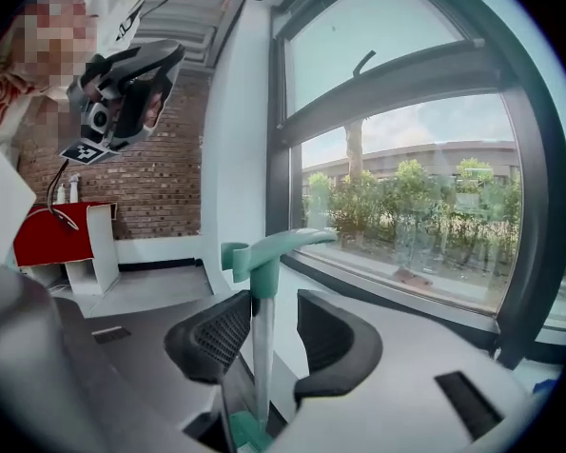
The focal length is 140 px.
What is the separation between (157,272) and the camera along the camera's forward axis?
3.804ft

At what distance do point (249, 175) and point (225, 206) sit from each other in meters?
0.191

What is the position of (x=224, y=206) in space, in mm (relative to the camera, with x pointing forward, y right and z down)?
(601, -257, -90)

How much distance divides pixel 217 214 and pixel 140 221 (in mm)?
1317

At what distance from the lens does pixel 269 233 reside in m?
0.727

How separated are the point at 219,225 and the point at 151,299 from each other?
0.903 meters

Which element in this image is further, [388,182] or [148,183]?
[148,183]

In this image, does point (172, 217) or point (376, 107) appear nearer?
point (376, 107)

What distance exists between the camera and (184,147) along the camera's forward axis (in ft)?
4.143

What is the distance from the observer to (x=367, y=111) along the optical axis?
353 mm

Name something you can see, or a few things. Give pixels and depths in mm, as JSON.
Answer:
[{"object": "handle", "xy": [263, 330], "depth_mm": 103}]

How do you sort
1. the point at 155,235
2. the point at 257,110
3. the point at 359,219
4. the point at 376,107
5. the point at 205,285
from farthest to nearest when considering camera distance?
the point at 155,235
the point at 205,285
the point at 257,110
the point at 359,219
the point at 376,107

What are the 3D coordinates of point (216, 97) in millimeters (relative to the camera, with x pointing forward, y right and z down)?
(682, -430, -853)

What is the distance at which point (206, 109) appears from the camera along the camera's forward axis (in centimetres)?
124.1

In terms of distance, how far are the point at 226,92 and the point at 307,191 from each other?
2.109 feet

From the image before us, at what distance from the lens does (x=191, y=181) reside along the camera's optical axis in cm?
138.7

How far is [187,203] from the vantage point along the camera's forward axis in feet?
4.596

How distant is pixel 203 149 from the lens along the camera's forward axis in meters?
1.282
